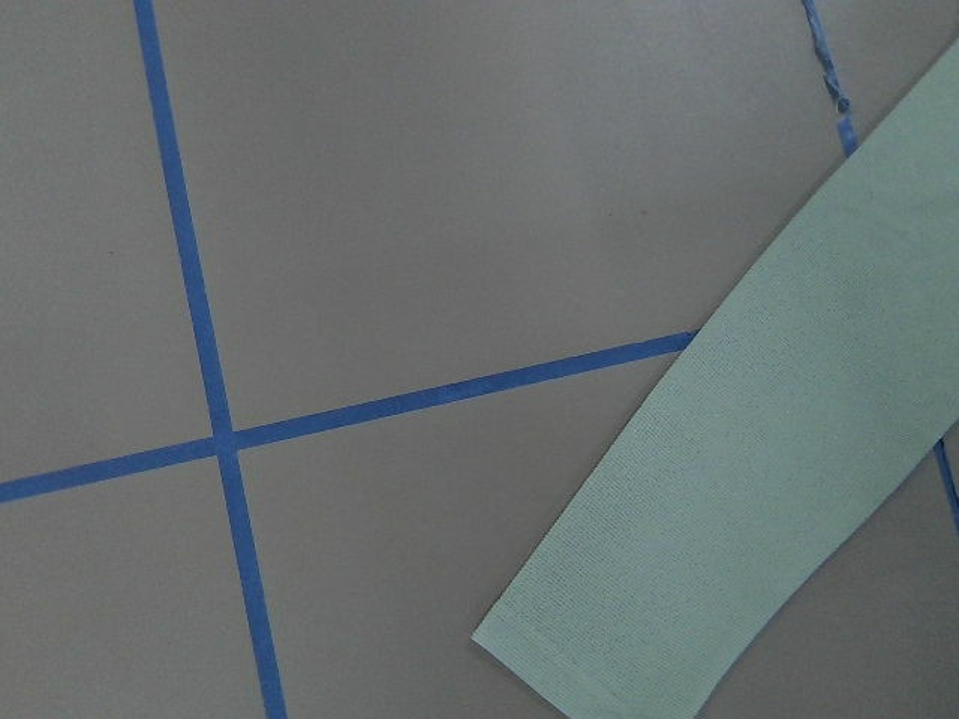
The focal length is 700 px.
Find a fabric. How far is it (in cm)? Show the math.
Pixel: (814, 390)
Opposite edges: (701, 332), (892, 489)
Apparent size = √((892 - 701)² + (489 - 332)²) = 247 px
True size ≈ 14.6 cm
Depth = focal length × true size / apparent size = 700 × 14.6 / 247 = 41.4 cm
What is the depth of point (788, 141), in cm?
43.2
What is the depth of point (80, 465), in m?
0.361
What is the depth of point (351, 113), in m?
0.402
